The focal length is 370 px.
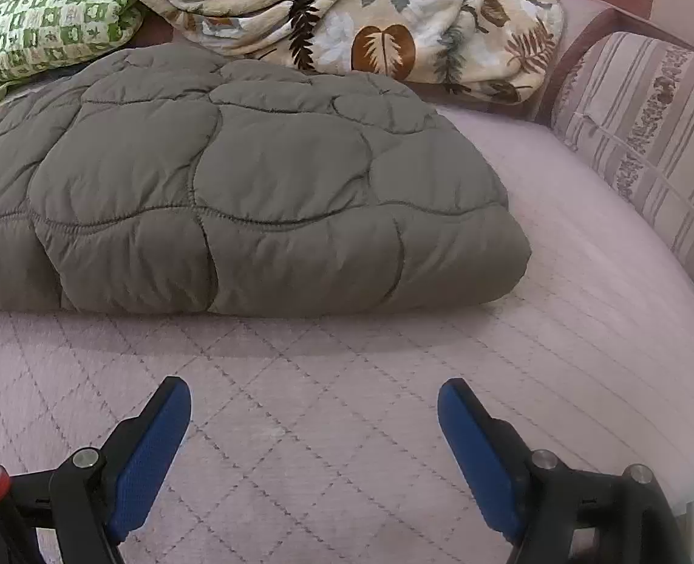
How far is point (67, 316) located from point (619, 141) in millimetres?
826

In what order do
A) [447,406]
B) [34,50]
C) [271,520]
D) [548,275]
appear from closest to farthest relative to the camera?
1. [447,406]
2. [271,520]
3. [548,275]
4. [34,50]

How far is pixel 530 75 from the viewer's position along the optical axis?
1.955 feet

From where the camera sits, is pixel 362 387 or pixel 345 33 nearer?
pixel 362 387

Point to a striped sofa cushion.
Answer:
(685, 176)

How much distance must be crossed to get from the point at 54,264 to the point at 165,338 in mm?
83

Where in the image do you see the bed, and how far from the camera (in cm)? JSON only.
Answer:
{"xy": [321, 468], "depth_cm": 17.5}

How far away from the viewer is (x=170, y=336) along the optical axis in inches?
8.36

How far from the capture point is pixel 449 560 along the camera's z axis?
148 mm

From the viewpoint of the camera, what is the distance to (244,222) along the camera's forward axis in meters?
0.179

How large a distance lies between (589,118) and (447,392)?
0.756 m

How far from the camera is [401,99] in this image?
12.67 inches

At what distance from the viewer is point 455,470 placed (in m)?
0.184

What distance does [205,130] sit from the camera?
19.5 cm

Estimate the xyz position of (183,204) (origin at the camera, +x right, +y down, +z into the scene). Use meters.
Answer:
(-0.081, -0.039, 0.172)

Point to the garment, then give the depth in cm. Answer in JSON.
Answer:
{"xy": [200, 200], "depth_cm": 17.4}

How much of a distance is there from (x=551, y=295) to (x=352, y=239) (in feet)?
0.702

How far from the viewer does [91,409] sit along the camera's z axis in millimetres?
165

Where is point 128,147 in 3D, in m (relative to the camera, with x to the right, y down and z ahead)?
(-0.120, -0.075, 0.172)
